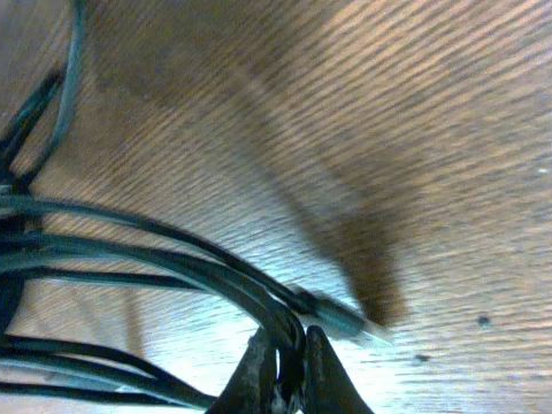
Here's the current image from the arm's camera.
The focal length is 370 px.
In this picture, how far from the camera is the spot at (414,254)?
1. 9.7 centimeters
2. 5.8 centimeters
1
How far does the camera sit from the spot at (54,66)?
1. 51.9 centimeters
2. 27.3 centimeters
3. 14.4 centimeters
3
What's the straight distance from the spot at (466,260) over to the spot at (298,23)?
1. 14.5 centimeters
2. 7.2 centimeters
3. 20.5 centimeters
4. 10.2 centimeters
2
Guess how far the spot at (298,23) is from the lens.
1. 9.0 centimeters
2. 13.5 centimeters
1
